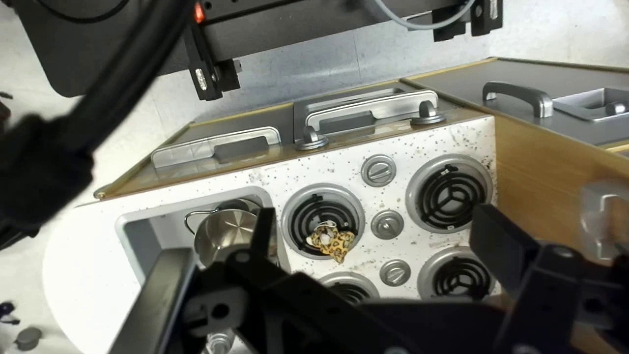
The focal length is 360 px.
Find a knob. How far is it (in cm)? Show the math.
Position in the image: (396, 268)
Endpoints: (380, 272), (410, 272)
Apparent size = 410 - 380 = 30 px
True size ~ 5.1 cm
Distance from the camera = focal length * true size / apparent size = 360 * 5.1 / 30 = 61.2 cm
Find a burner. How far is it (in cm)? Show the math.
Position in the image: (450, 186)
Endpoints: (419, 225), (475, 159)
Apparent size = sqrt((475 - 419)**2 + (225 - 159)**2) = 87 px
True size ~ 12.9 cm
Distance from the camera = focal length * true size / apparent size = 360 * 12.9 / 87 = 53.4 cm
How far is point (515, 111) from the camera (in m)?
0.527
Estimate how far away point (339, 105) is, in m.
0.654
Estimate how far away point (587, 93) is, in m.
0.514
